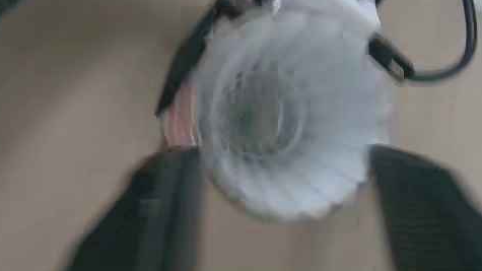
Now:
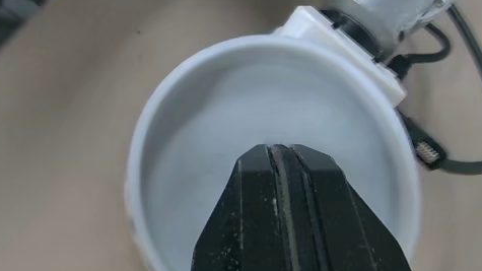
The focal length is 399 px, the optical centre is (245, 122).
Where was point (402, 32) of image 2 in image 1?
moved
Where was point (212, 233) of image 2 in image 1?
on the gripper
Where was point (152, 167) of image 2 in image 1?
moved
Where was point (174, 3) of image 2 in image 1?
[12, 152]
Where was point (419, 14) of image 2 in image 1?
moved
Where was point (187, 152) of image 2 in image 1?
moved
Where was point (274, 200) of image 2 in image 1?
on the gripper
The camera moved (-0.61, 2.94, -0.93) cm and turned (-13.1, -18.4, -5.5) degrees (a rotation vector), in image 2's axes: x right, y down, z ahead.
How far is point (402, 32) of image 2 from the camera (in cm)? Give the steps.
Match in image 1: it moved, so can't triangulate
Estimated depth ≈ 20.5 cm
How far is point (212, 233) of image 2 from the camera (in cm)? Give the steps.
Match in image 1: it moves with the camera, so can't triangulate
Estimated depth ≈ 6.4 cm
